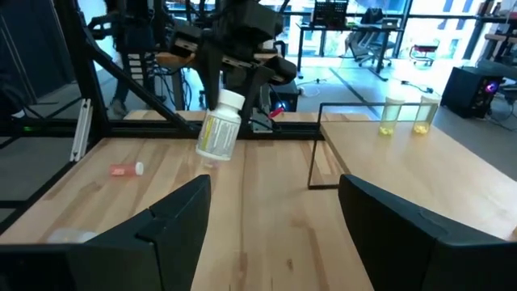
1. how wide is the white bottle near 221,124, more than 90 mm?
Nope.
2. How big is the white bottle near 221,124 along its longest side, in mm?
Around 93 mm.
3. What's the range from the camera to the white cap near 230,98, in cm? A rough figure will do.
Around 35 cm.
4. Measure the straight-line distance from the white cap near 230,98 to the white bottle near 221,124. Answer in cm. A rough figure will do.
Around 4 cm.
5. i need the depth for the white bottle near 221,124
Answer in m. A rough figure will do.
Around 0.35 m.
